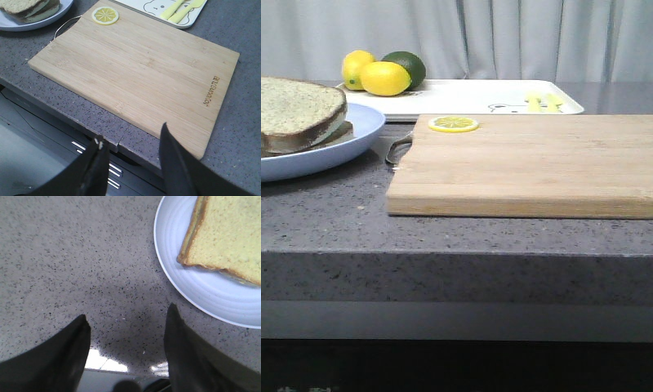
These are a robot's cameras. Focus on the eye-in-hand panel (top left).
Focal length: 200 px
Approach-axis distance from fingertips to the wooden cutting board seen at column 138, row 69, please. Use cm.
26.1cm

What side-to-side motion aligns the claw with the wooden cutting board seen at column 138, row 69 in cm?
1.3cm to the right

